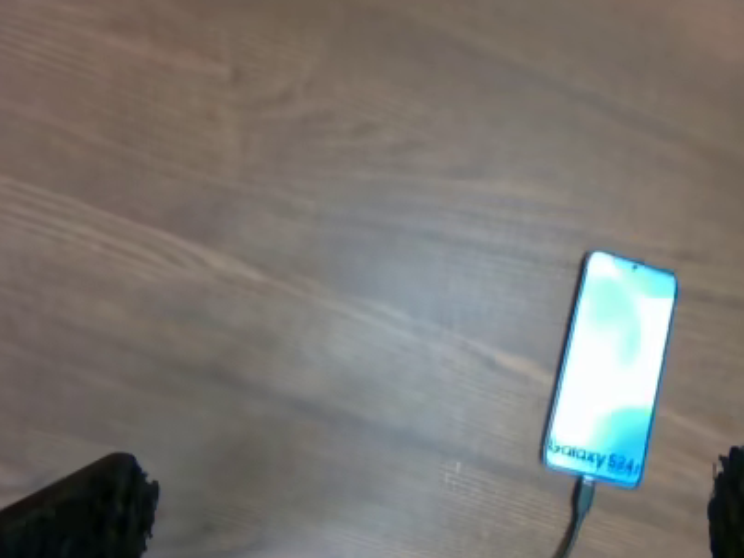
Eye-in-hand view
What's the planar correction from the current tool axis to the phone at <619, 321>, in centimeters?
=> right by 13.0 cm; down by 14.7 cm
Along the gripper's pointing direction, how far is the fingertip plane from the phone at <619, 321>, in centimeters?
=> 30.5 cm
